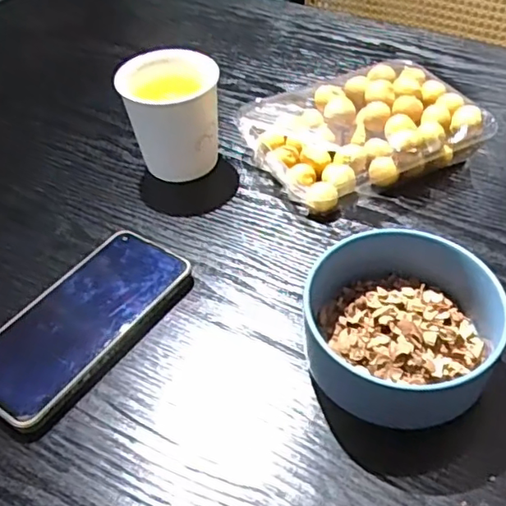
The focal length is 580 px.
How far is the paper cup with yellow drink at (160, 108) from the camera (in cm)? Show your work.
Edges: (166, 48), (166, 182)
True size ~ 11.7 cm
Size in the image = 182 - 48 = 134 px
Distance = focal length * true size / size in the image = 580 * 11.7 / 134 = 50.6 cm
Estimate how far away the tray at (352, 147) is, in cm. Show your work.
Edges: (262, 167), (461, 93)
True size ~ 19.7 cm
Size in the image = sqrt((461 - 262)**2 + (167 - 93)**2) = 212 px
Distance = focal length * true size / size in the image = 580 * 19.7 / 212 = 53.9 cm
